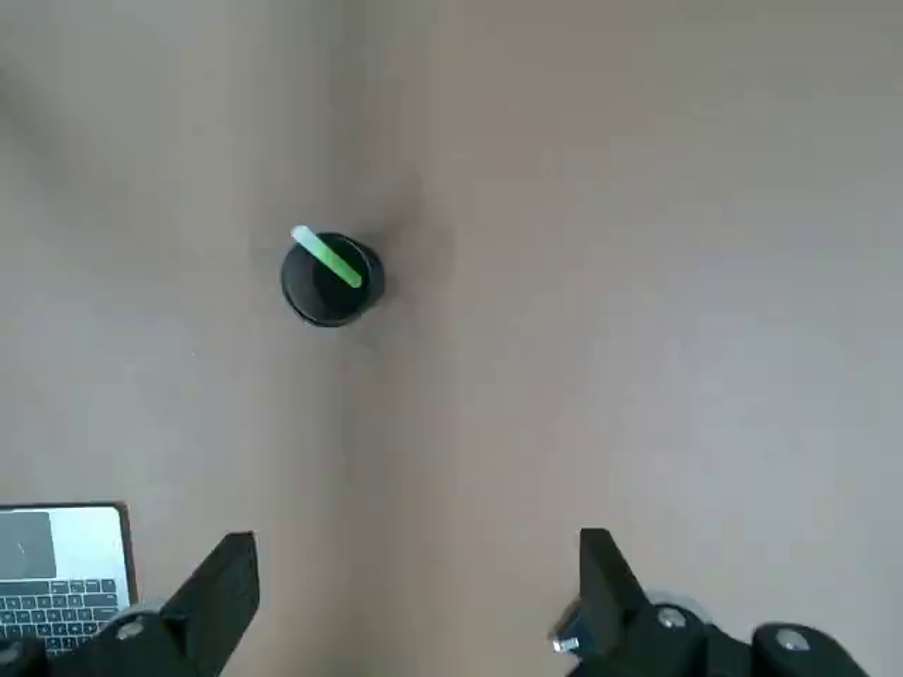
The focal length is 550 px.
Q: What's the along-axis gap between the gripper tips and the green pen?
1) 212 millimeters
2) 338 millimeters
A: 2) 338 millimeters
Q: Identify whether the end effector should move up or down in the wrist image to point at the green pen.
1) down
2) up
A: 2) up
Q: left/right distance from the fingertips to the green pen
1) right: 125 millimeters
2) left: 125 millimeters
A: 2) left: 125 millimeters
